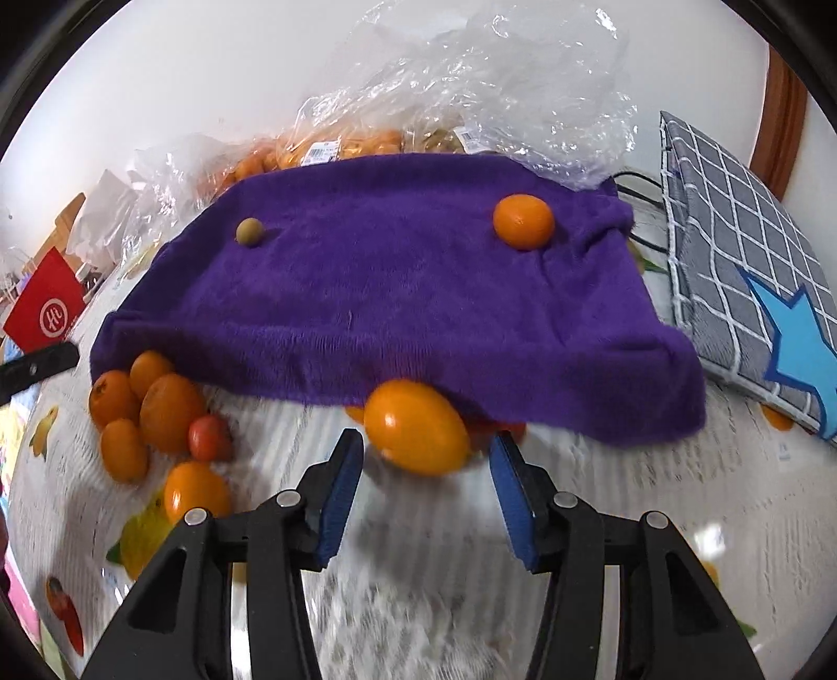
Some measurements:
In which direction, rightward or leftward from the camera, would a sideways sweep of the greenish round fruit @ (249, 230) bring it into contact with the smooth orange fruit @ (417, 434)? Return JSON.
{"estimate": "rightward"}
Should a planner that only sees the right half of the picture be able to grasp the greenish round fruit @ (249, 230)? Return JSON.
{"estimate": "no"}
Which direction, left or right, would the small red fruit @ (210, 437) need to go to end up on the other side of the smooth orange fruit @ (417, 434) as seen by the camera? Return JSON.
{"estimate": "right"}
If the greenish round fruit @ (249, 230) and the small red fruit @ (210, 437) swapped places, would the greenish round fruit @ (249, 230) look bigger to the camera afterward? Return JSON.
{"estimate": "yes"}
